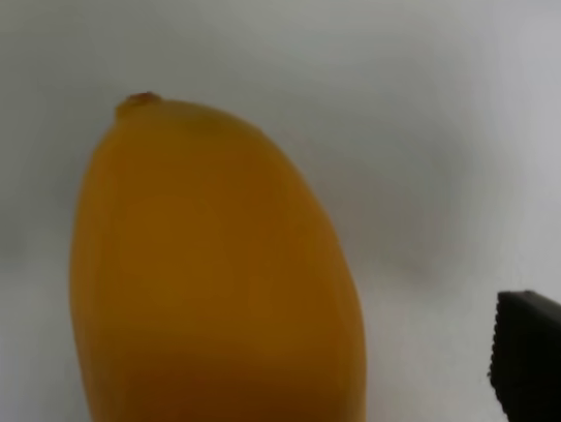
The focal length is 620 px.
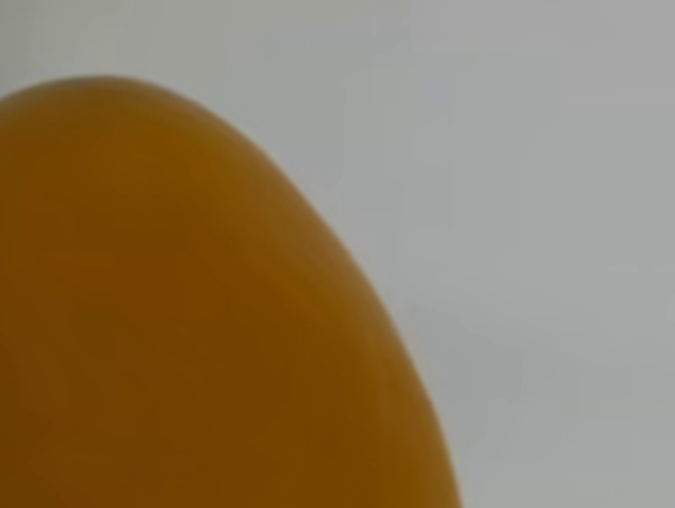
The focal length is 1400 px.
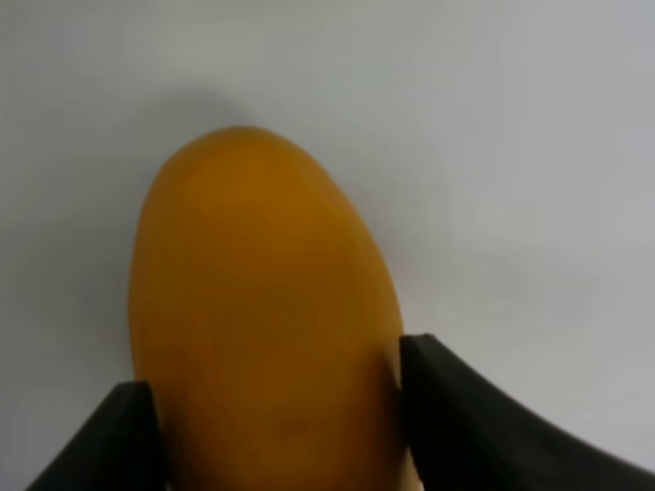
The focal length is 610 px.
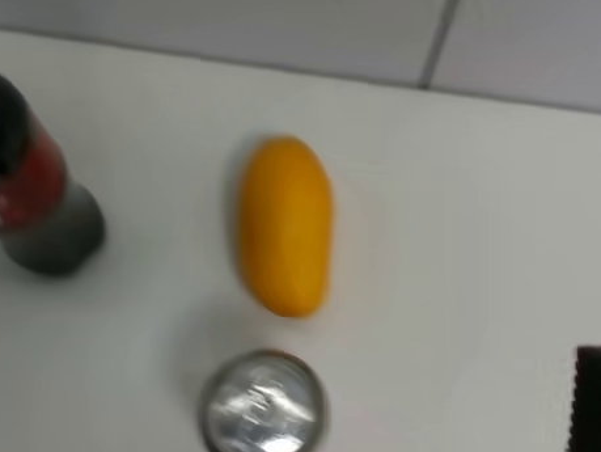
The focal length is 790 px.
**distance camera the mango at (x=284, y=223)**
Depth: 48.2 centimeters.

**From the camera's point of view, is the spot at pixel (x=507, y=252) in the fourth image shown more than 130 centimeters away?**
no

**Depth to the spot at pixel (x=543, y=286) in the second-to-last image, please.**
Maybe 17.4 centimeters.

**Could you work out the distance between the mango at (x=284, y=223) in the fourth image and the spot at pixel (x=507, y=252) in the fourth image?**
Roughly 14.8 centimeters in a straight line.

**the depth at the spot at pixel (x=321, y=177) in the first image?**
It's about 16.5 centimeters away.

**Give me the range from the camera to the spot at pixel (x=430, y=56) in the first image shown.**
Roughly 16.3 centimeters from the viewpoint.

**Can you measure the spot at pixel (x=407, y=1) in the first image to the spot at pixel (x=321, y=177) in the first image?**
Roughly 4.8 centimeters.

